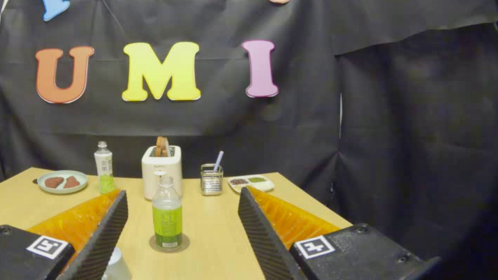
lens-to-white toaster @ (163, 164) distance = 64cm
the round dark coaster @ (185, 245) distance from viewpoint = 46cm
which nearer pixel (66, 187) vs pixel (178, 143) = pixel (66, 187)
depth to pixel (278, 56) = 99cm
